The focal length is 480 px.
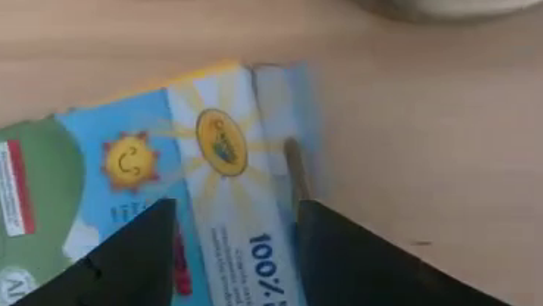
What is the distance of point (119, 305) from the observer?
2.32 inches

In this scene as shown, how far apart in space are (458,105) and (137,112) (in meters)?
0.084

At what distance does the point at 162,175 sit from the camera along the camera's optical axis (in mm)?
113

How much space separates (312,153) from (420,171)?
1.12 inches

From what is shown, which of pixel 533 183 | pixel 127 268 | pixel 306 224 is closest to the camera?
pixel 127 268

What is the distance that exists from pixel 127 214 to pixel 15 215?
31mm

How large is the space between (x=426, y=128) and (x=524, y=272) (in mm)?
44

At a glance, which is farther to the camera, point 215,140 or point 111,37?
point 111,37

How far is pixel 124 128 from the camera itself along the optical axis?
0.114 metres

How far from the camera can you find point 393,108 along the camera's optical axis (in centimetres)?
13.5

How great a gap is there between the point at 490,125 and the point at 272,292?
0.072 m

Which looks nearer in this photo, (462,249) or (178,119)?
(178,119)

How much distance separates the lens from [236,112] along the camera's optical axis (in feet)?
0.377

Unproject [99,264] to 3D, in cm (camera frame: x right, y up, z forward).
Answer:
(-2.6, -1.7, 7.0)

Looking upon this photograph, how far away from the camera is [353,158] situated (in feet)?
0.447

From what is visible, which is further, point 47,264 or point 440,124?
point 440,124

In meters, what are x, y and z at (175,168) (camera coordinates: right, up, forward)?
(-0.023, -0.004, 0.113)

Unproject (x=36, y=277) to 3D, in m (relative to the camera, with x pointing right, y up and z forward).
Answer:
(-0.060, -0.032, 0.115)

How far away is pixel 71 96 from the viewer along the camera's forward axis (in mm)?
143

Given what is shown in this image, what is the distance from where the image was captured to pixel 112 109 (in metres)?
0.114

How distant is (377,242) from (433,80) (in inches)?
2.53

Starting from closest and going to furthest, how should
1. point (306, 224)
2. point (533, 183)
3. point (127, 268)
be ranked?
point (127, 268) → point (306, 224) → point (533, 183)

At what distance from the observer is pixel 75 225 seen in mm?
114
